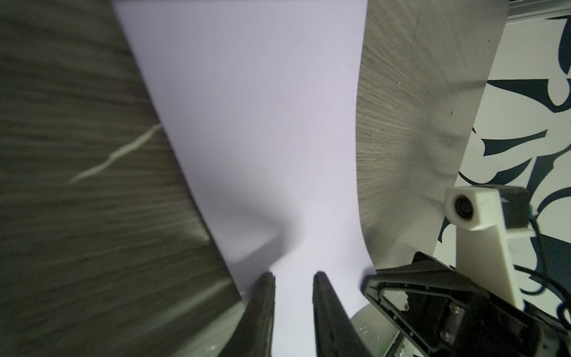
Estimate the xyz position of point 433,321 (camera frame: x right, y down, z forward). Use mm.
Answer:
(107, 106, 150)

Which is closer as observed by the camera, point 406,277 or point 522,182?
point 406,277

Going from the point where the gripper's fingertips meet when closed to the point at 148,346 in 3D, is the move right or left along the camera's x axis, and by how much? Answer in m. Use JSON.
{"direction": "left", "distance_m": 0.049}

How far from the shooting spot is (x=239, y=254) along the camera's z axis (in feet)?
0.280

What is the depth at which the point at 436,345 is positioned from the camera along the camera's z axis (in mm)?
144

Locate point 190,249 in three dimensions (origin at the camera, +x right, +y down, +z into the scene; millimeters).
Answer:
(-36, 26, 70)

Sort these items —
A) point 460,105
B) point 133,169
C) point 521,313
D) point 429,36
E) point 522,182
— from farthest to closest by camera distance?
point 522,182, point 460,105, point 429,36, point 521,313, point 133,169

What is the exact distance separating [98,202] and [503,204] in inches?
8.98

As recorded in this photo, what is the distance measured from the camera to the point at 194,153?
0.063m

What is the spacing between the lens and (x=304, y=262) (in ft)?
0.390

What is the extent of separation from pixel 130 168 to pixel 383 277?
0.173 metres

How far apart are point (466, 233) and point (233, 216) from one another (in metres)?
0.195

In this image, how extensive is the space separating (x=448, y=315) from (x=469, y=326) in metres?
0.013

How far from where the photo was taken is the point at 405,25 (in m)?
0.136

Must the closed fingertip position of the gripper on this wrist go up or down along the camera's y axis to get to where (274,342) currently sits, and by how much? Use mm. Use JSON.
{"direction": "down", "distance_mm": 44}

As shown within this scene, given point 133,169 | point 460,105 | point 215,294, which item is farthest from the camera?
point 460,105

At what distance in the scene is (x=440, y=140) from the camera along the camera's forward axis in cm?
29.9

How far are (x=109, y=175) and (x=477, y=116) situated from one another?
0.754 metres

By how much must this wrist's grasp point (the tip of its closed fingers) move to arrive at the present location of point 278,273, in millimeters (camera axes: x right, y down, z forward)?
(-6, 0, 12)

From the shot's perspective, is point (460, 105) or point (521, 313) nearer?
point (521, 313)

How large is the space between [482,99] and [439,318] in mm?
627

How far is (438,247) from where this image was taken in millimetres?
611

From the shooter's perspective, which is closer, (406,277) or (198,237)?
(198,237)

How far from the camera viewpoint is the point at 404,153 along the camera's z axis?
196 millimetres

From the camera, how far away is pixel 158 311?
6.8cm

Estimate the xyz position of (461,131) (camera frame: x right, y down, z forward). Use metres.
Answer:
(0.343, -0.074, 0.404)

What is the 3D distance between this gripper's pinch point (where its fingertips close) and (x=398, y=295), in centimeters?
11.8
